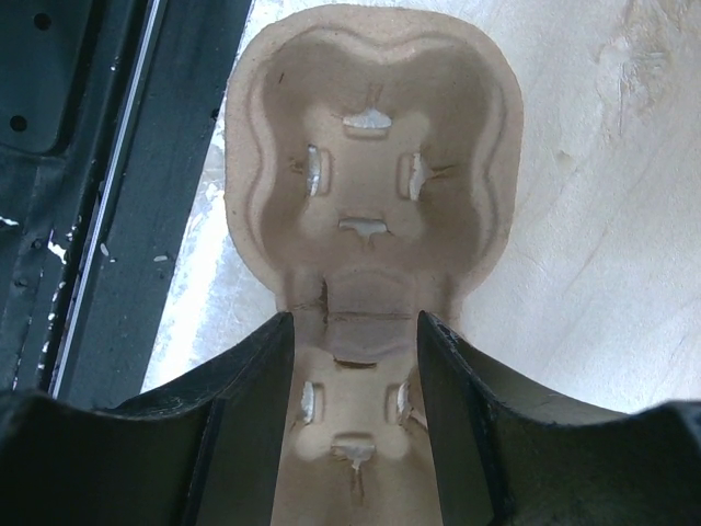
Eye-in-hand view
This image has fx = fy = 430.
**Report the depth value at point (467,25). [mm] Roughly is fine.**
147

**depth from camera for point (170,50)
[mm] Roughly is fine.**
185

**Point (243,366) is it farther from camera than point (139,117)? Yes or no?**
No.

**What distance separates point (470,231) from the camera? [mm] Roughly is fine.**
163

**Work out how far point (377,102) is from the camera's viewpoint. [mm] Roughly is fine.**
176

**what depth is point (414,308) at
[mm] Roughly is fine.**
159

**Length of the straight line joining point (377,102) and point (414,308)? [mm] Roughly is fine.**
85

